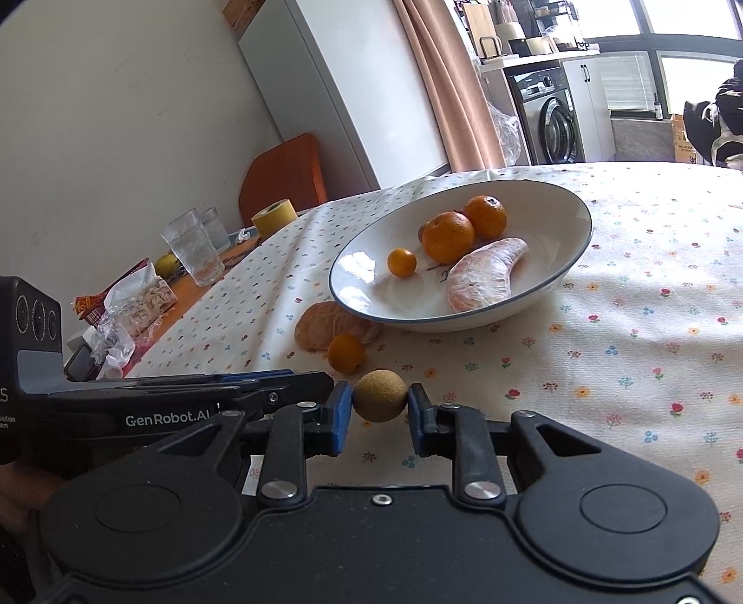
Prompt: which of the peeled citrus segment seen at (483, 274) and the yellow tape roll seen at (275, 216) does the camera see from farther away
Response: The yellow tape roll.

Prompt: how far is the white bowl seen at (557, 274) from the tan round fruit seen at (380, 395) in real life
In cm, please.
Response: Around 11.0cm.

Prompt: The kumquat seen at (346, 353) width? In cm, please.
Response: Around 2.4cm.

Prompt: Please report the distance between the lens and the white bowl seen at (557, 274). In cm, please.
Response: Around 16.3cm.

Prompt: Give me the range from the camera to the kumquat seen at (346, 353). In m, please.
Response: Around 0.216m.

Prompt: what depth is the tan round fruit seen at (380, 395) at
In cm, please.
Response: Around 13.1cm.

